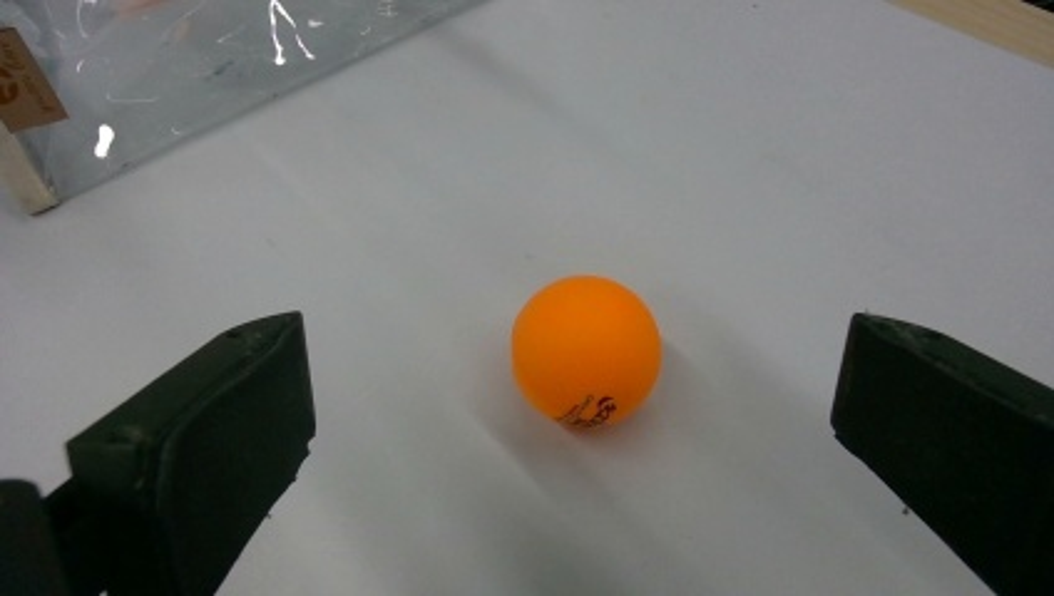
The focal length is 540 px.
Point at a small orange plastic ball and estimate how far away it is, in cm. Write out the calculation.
Location: (587, 351)
Endpoints: (510, 352), (662, 352)
Apparent span = 662 − 510 = 152 px
Actual span ≈ 3.8 cm
Depth = focal length × actual span ÷ apparent span = 540 × 3.8 ÷ 152 = 13.5 cm
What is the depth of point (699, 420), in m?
0.154
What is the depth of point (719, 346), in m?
0.167
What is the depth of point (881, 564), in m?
0.134
